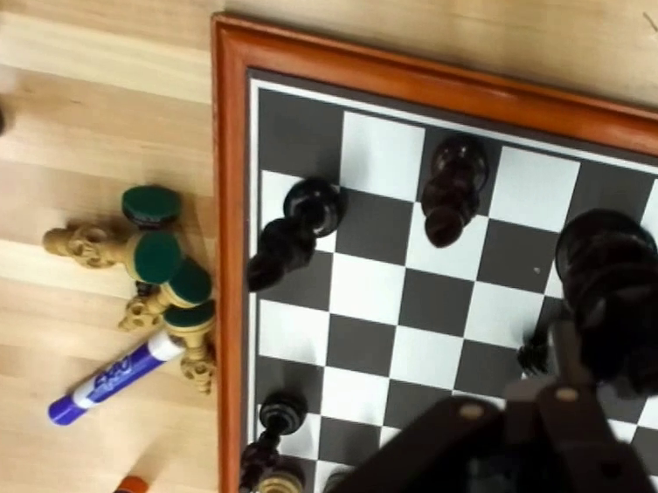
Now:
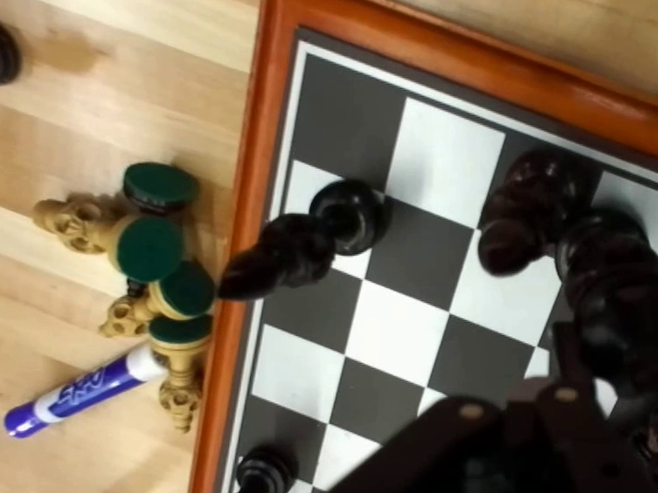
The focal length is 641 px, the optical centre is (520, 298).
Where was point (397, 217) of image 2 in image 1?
[352, 202]
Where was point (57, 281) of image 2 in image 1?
[70, 293]
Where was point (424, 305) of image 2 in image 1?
[384, 264]
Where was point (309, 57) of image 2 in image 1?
[261, 90]
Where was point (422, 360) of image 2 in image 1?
[390, 305]
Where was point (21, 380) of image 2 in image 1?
[53, 380]
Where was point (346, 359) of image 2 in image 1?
[331, 315]
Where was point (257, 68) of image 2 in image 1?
[217, 101]
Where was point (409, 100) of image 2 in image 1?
[346, 113]
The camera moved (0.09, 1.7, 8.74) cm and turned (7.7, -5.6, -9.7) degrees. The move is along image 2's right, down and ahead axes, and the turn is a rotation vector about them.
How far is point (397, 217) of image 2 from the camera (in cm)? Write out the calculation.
Same point in image 1: (352, 202)
Lens distortion: small
With the camera's turn undone = (352, 202) rotated by (-7.7, 5.6, 9.7) degrees = (430, 269)
Disparity in y = 269 - 217 = 52 px
Pixels from centre = 269 - 298 = -29 px
Depth = (focal length * move down - pixels from centre * move ahead) / disparity = (641 * 1.7 - (-29) * 8.74) / 52 = (1089.7 - (-253.46)) / 52 = 1343.16 / 52 = 25.8 cm
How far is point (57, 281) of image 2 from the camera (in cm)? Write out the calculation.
Same point in image 1: (70, 293)
Lens distortion: small
With the camera's turn undone = (70, 293) rotated by (-7.7, 5.6, 9.7) degrees = (157, 310)
Disparity in x = 157 - 57 = 100 px
Pixels from centre = 157 - 520 = -363 px
Depth = (focal length * move right - pixels from centre * move ahead) / disparity = (641 * 0.09 - (-363) * 8.74) / 100 = (57.69 - (-3172.62)) / 100 = 3230.31 / 100 = 32.3 cm
